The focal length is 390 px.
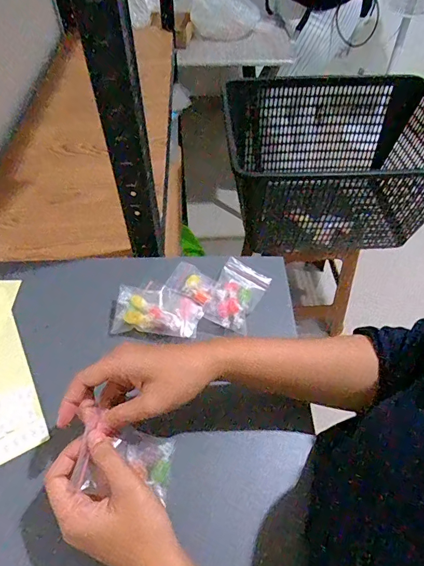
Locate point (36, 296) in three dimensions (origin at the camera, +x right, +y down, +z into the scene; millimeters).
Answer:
(-216, 17, 480)

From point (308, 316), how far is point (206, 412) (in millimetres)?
1142

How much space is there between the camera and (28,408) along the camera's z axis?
1.283 ft

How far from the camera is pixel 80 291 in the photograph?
19.30 inches

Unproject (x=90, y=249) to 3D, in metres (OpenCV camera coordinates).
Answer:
(-0.182, -0.050, 0.581)

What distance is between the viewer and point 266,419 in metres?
0.381

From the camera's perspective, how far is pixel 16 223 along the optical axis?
0.624 metres

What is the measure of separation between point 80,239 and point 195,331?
0.277 m

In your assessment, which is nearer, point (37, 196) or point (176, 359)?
point (176, 359)

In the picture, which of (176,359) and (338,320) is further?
(338,320)

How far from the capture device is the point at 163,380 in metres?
0.306

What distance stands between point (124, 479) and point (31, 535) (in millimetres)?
116

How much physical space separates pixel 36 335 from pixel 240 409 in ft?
0.792

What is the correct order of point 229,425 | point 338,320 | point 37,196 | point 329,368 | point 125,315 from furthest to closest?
point 338,320 > point 37,196 > point 125,315 > point 229,425 > point 329,368

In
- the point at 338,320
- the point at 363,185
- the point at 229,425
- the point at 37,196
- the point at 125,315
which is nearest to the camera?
the point at 229,425

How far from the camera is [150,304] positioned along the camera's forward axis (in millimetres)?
437

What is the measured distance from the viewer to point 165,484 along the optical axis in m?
0.344

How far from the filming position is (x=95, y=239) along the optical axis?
592 mm

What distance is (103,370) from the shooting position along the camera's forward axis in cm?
30.6

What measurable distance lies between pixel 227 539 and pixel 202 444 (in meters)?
0.078

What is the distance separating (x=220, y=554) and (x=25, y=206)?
1.910ft

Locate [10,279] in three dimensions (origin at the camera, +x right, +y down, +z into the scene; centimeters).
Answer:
(-25.7, -0.5, 49.7)

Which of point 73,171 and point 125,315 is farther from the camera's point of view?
point 73,171
